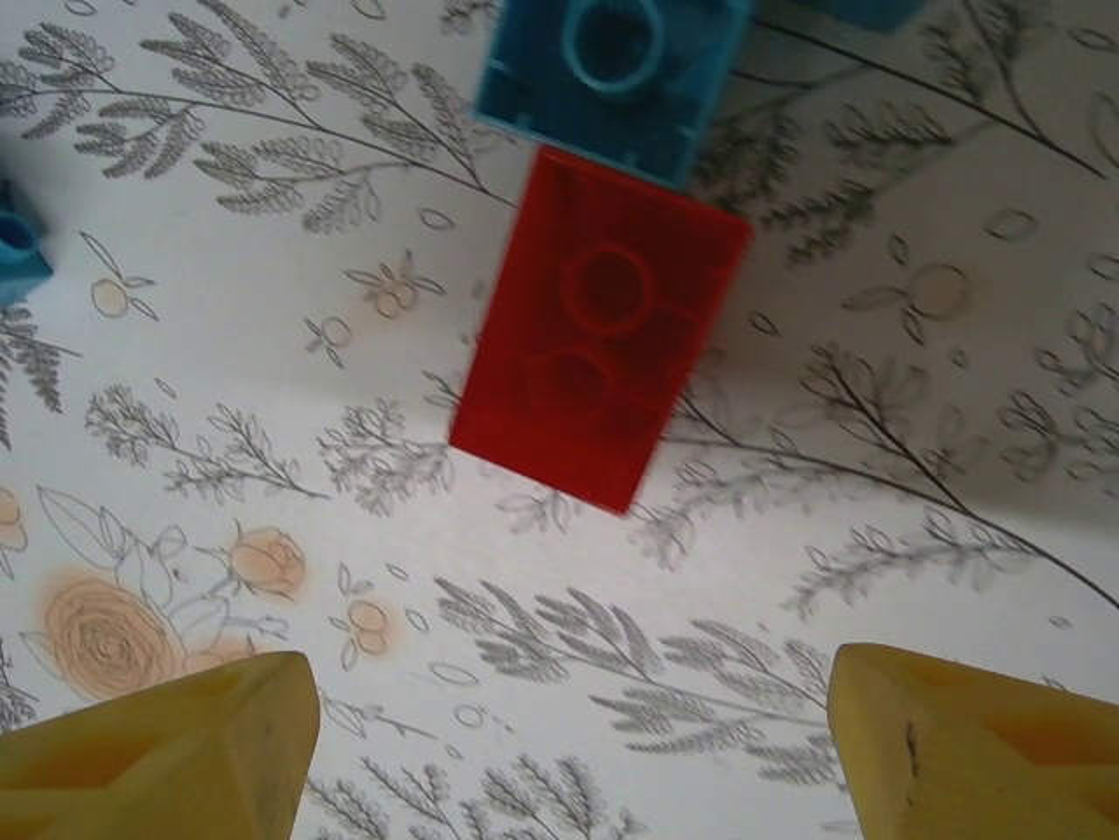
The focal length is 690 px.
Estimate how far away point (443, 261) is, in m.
0.13
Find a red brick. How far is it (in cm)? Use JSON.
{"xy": [595, 333], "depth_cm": 10.2}
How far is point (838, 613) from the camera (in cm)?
13.0
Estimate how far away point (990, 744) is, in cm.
6.4
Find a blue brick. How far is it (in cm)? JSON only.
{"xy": [612, 70], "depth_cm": 9.5}
